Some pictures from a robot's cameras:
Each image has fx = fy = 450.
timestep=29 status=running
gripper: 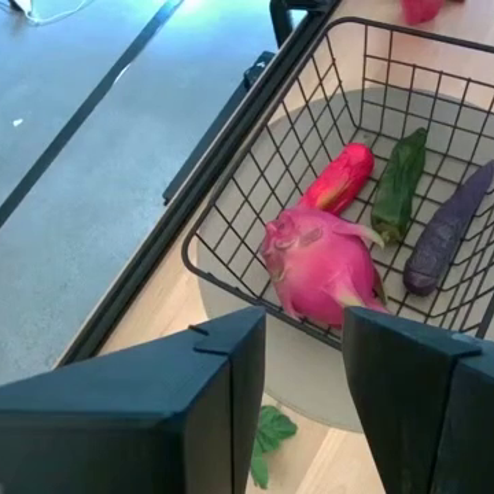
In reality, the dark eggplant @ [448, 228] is 33 mm wide.
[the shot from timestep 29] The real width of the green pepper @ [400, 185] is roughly 36 mm.
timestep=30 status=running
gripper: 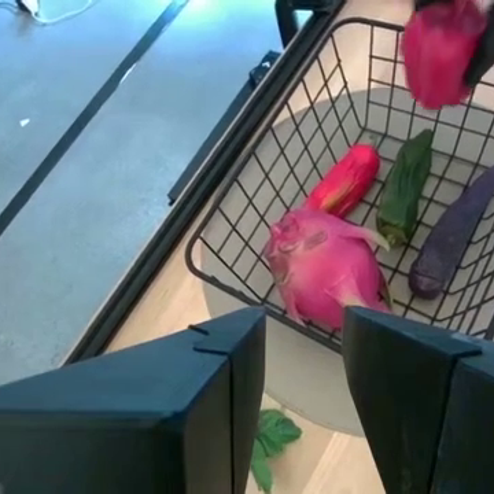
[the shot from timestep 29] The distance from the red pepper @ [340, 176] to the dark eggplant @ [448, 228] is 115 mm.
